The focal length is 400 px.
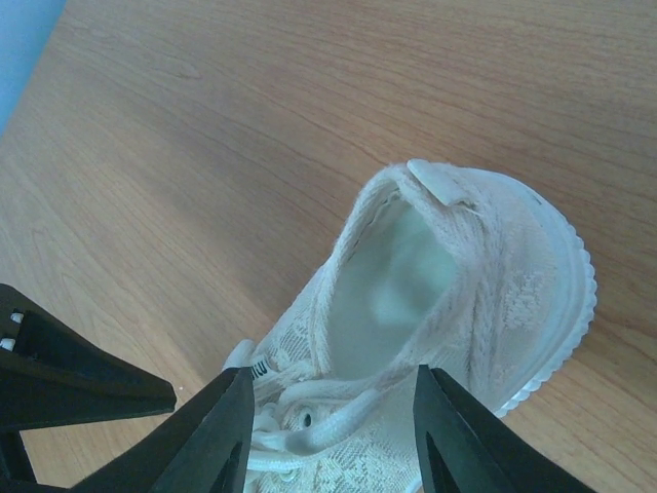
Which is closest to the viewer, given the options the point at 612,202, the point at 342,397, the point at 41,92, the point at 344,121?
the point at 342,397

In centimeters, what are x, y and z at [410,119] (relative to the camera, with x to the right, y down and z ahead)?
(4.0, -6.2, 19.7)

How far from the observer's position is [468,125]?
180 millimetres

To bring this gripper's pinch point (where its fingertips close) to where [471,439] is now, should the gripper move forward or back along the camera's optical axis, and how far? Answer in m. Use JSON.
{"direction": "back", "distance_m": 0.036}

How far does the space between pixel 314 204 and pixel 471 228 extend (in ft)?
0.443

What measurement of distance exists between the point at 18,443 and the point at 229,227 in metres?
0.271

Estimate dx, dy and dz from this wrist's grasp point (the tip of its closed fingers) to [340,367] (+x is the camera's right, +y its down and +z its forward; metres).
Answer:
(0.002, 0.003, 0.028)

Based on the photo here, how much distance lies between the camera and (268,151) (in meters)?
0.244

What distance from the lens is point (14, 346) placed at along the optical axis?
14.9 cm

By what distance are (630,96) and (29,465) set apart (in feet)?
1.479

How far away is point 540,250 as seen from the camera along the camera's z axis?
10.4 cm

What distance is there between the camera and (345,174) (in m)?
0.211

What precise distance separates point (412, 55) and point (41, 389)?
8.20 inches

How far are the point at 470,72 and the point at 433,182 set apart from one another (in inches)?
4.89

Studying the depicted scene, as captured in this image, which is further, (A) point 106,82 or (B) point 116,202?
(A) point 106,82

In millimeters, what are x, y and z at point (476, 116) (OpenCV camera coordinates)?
(66, -58, 179)

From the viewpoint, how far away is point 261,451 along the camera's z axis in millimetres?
125

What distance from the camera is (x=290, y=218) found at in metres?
0.225

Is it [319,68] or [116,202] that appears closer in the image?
[319,68]

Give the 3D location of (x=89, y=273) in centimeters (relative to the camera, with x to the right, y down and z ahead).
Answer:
(-19.4, 2.3, 32.4)

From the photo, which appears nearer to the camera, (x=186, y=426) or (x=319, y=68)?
(x=186, y=426)

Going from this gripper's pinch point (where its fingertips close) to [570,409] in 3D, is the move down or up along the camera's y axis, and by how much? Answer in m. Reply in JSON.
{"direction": "down", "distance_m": 0.024}

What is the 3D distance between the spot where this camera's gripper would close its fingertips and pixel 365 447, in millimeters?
29

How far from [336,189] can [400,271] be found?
99 mm

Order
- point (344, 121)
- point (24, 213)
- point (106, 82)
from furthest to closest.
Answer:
1. point (24, 213)
2. point (106, 82)
3. point (344, 121)

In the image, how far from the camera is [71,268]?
1.119 feet

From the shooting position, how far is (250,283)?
23.0cm
